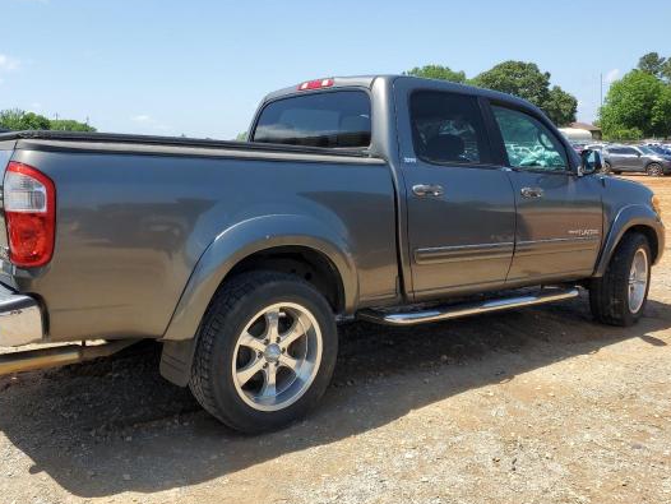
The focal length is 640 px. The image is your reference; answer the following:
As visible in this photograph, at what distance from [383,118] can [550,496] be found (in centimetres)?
230

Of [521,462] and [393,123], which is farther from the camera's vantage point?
[393,123]

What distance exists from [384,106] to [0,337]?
2528 mm

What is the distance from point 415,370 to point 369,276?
3.29ft

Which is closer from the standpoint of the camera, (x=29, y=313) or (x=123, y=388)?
(x=29, y=313)

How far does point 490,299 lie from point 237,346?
215cm

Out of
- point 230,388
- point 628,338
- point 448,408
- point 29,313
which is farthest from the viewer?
point 628,338

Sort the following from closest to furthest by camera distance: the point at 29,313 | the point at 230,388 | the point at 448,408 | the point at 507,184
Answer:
the point at 29,313 → the point at 230,388 → the point at 448,408 → the point at 507,184

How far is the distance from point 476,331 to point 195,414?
264cm

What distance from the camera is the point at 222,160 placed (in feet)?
10.1

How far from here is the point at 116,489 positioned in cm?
280

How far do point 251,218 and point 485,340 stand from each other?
2.70 m

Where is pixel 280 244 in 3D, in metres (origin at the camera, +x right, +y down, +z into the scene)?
(-0.28, -0.04, 3.25)

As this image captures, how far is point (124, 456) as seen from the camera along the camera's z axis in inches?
121

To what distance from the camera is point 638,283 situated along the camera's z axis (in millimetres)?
5912

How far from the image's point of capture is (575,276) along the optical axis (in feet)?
17.3

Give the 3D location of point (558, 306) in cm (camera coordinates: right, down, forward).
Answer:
(223, 55, 652)

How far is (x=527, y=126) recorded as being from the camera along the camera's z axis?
4989mm

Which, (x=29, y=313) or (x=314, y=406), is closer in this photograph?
(x=29, y=313)

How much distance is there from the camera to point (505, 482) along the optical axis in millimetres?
2959

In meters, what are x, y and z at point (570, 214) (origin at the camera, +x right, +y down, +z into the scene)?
(1.81, -0.29, 5.03)

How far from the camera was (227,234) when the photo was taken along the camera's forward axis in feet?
10.0

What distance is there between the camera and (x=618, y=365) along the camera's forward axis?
183 inches
